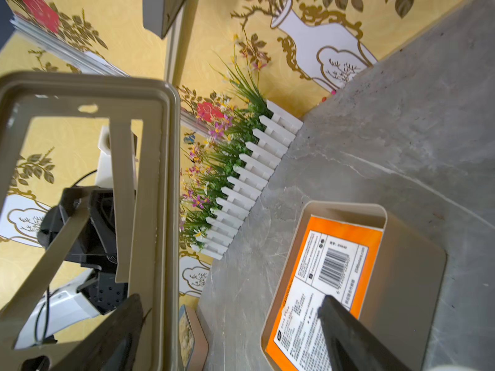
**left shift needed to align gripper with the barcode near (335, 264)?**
no

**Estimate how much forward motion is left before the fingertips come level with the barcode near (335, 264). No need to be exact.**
9 cm

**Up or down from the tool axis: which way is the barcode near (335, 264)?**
down

